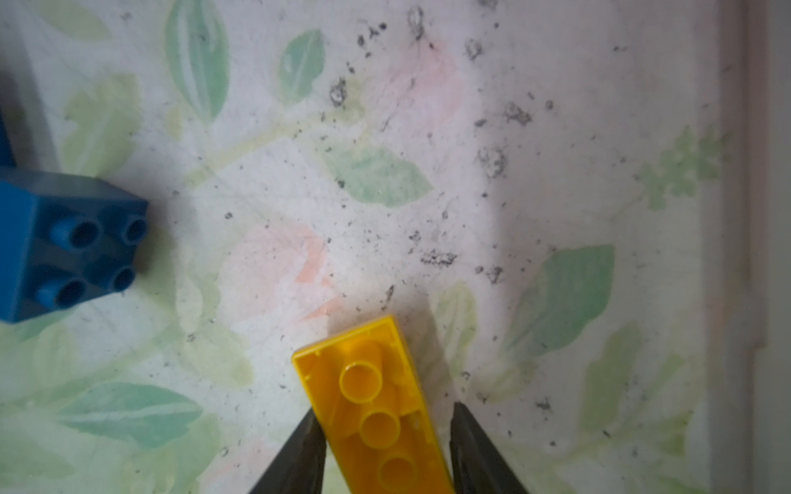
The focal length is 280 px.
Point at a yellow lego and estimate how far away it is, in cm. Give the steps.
Position in the image: (342, 379)
Edge pixels: (327, 441), (424, 402)
Size in the image = sqrt((424 - 327)^2 + (441 - 402)^2) = 105 px
Physical size ≈ 3.2 cm
Depth = focal length * physical size / size in the image = 280 * 3.2 / 105 = 8.5 cm
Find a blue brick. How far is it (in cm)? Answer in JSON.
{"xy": [72, 223], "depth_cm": 7.0}
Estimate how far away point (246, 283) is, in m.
0.100
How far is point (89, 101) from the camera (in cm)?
8.9
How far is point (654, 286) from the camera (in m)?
0.104
